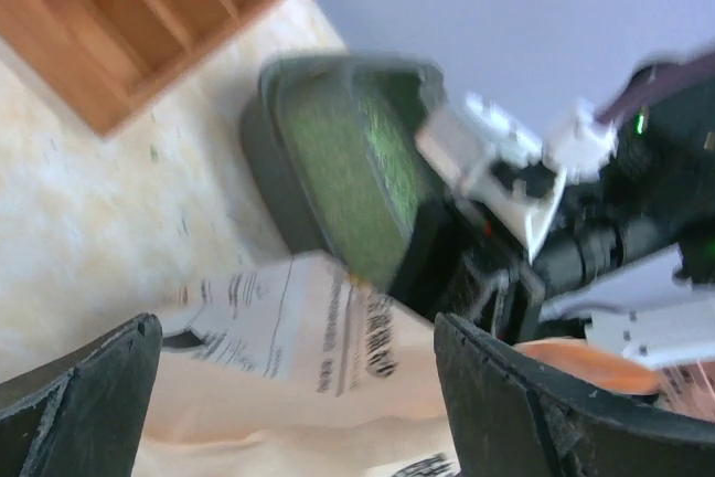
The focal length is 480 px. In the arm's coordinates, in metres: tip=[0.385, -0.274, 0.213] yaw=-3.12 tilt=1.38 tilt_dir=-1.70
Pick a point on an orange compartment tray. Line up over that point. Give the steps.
Orange compartment tray: pixel (110, 49)
Where the gripper would land: (89, 412)
Gap right in the picture ≈ -0.043 m, ignoring height (the point only appears right of the landing spot because of the viewpoint)
Gap up in the picture ≈ 0.277 m
Picture right, in the arm's axes = (cos(yaw), sin(yaw)) = (cos(-3.12), sin(-3.12)) = (-1.000, -0.022)
Picture up, in the arm's axes = (-sin(yaw), cos(yaw)) = (0.022, -1.000)
Move = gap right * picture right + gap up * picture up = -0.043 * (-1.000, -0.022) + 0.277 * (0.022, -1.000) = (0.049, -0.276) m
New position = tip + move = (0.385, -0.274) + (0.049, -0.276) = (0.434, -0.550) m
Distance to move = sqrt(0.049^2 + (-0.276)^2) = 0.280 m
Already lined up (within 0.02 m)? 0.280 >= 0.02, so no
